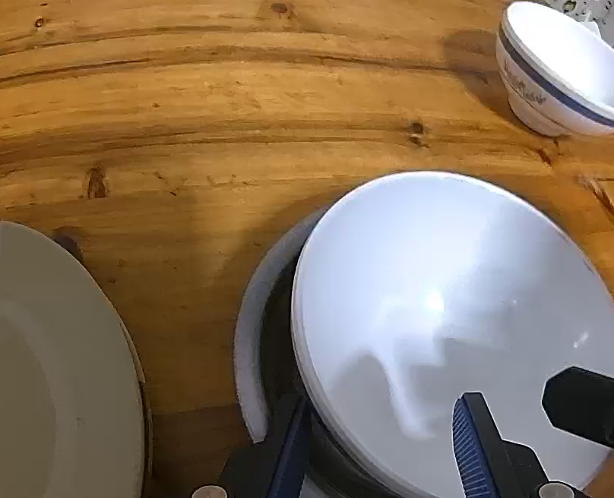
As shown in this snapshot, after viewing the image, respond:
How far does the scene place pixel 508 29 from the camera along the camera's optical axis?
0.778 feet

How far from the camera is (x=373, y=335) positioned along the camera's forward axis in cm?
15.6

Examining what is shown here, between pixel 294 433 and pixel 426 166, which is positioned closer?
pixel 294 433

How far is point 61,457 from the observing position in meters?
0.121

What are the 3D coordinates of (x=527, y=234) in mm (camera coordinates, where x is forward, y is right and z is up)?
(158, 80, 6)

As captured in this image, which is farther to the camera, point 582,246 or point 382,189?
point 582,246

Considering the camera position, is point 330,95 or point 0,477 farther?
point 330,95

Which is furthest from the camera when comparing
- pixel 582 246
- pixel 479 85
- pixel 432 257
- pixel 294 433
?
pixel 479 85

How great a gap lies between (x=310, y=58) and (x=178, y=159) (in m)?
0.114

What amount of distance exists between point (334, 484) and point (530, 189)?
20.9 centimetres

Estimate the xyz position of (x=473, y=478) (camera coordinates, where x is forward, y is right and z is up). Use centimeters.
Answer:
(8.8, 3.5, -5.0)

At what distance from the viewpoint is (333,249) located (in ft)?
0.454

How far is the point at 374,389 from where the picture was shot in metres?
0.147

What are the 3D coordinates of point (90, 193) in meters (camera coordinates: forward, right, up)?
(0.200, -0.101, 0.027)

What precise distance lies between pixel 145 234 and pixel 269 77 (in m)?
0.122

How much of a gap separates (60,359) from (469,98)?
0.908 ft

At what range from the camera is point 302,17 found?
0.303 metres

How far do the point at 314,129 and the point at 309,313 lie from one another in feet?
0.469

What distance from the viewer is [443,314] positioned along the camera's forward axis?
169 millimetres

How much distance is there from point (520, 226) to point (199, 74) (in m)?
0.193

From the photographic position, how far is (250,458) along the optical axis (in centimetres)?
9.3

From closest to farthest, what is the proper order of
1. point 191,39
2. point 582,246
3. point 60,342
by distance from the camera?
point 60,342
point 582,246
point 191,39

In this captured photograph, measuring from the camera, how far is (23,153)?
205 millimetres
